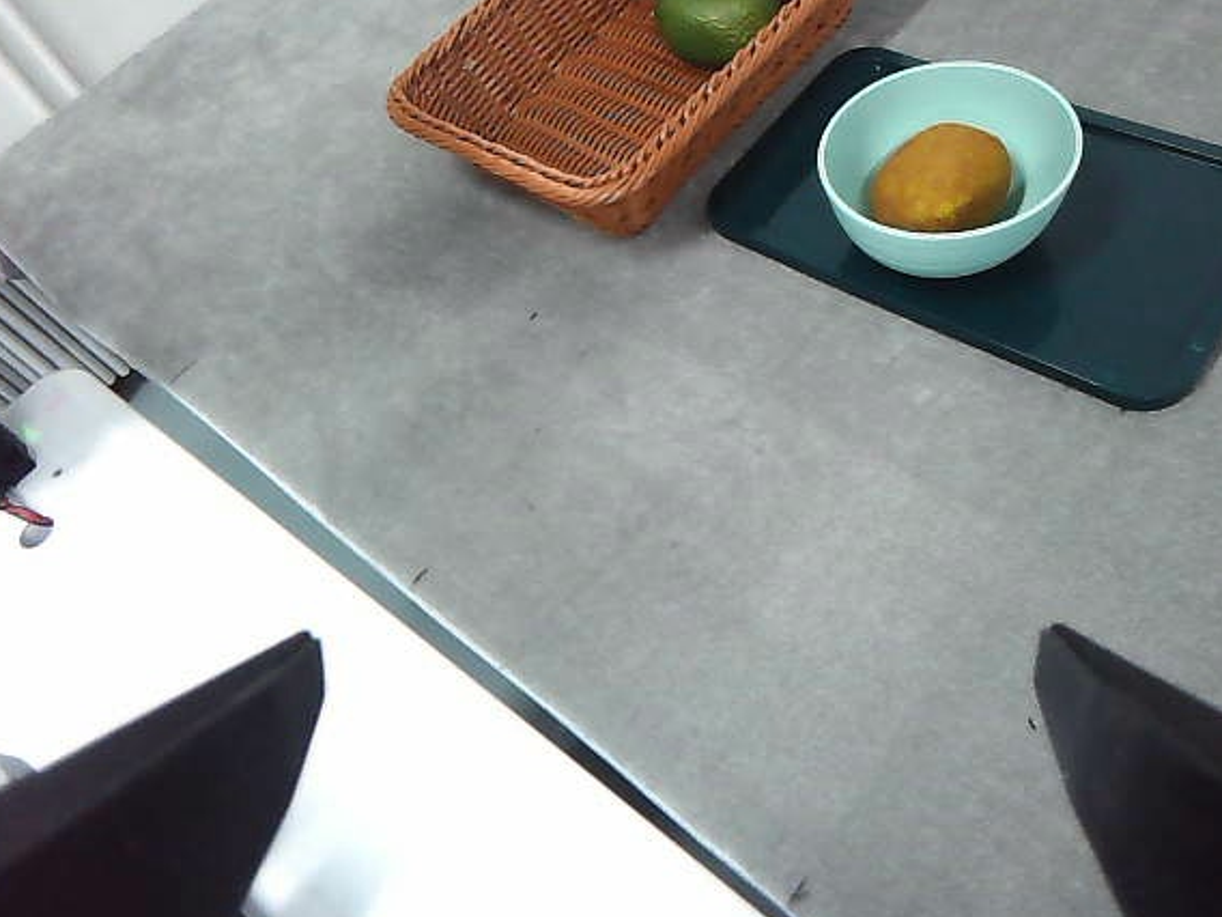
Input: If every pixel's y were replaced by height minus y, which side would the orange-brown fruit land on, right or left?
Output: Right
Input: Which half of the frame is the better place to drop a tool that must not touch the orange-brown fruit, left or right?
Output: Left
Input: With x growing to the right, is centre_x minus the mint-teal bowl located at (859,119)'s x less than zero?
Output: Yes
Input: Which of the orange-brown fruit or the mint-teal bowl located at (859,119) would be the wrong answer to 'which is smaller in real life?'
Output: The mint-teal bowl
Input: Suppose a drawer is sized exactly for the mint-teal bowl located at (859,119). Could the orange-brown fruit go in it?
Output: Yes
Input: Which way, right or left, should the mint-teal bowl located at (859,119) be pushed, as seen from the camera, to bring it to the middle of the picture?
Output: Left
